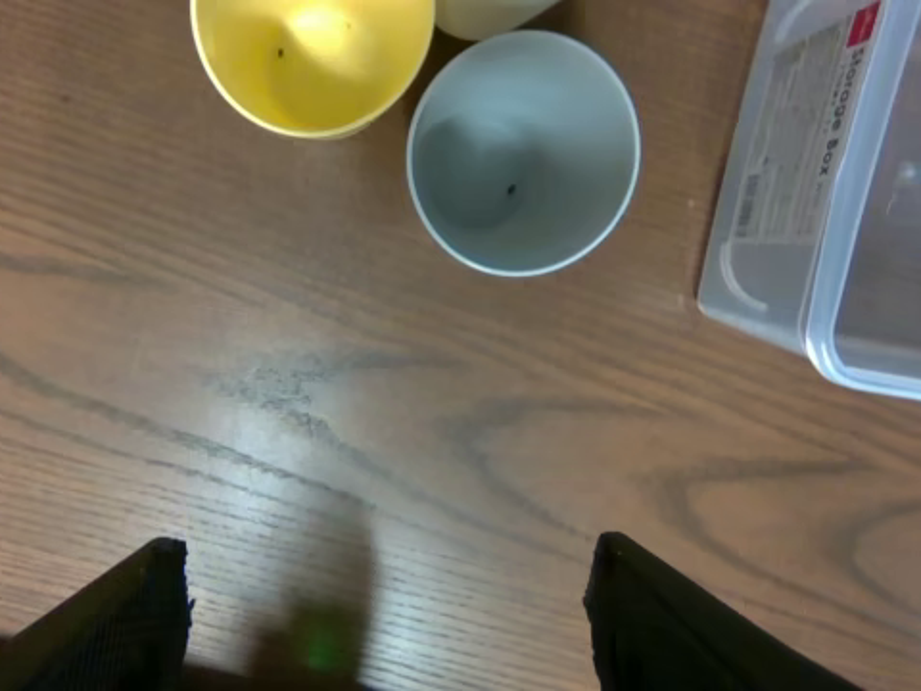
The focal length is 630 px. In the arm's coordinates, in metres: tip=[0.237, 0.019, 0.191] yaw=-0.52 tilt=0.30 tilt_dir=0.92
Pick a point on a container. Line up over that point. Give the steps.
Container: pixel (845, 250)
Going straight down, the gripper lands at: (355, 348)
Gap right in the picture ≈ 0.157 m
Gap up in the picture ≈ 0.050 m
Picture right, in the arm's axes = (cos(yaw), sin(yaw)) = (cos(-0.52), sin(-0.52)) = (0.868, -0.497)
Picture up, in the arm's axes = (-sin(yaw), cos(yaw)) = (0.497, 0.868)
Move = gap right × picture right + gap up × picture up = 0.157 × (0.868, -0.497) + 0.050 × (0.497, 0.868) = (0.161, -0.035) m
Target = tip + move = (0.237, 0.019) + (0.161, -0.035) = (0.398, -0.016) m
Length of the move = √(0.161² + (-0.035)²) = 0.165 m
Lined up before moving (within 0.02 m)? 0.165 ≥ 0.02, so no
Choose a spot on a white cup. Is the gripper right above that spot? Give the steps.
White cup: pixel (526, 123)
Going straight down, the gripper lands at: (355, 348)
Gap right in the picture ≈ 0.073 m
Gap up in the picture ≈ 0.102 m
Picture right, in the arm's axes = (cos(yaw), sin(yaw)) = (cos(-0.52), sin(-0.52)) = (0.868, -0.497)
Picture up, in the arm's axes = (-sin(yaw), cos(yaw)) = (0.497, 0.868)
Move = gap right × picture right + gap up × picture up = 0.073 × (0.868, -0.497) + 0.102 × (0.497, 0.868) = (0.114, 0.052) m
Target = tip + move = (0.237, 0.019) + (0.114, 0.052) = (0.351, 0.071) m
Length of the move = √(0.114² + 0.052²) = 0.125 m
Lined up (within 0.02 m)? 0.125 ≥ 0.02, so no
